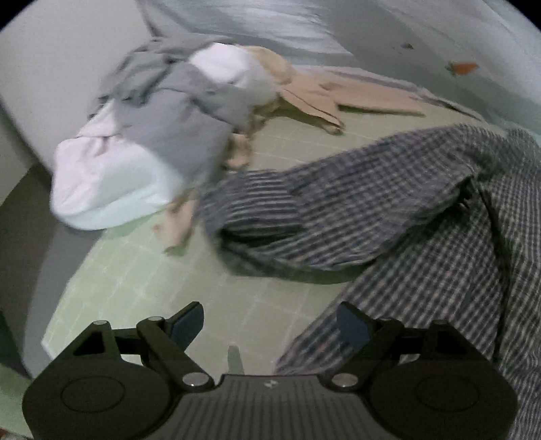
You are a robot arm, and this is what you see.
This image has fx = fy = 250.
distance the spot at pixel column 260, row 203 and the spot at pixel column 193, row 109
(Unit: cm)
16.1 centimeters
Depth-wise, which is further back, the spot at pixel column 193, row 109 or the spot at pixel column 255, row 80?
The spot at pixel column 255, row 80
Looking from the camera, how much further away is the spot at pixel column 383, row 92 than the spot at pixel column 351, row 167 in cm?
12.0 centimeters
Estimate the distance between the camera and the spot at pixel column 226, row 227. (Unit: cm)
22.1 centimeters
How far is the spot at pixel column 261, row 273 from me, looking through this camera in cm?
23.2 centimeters
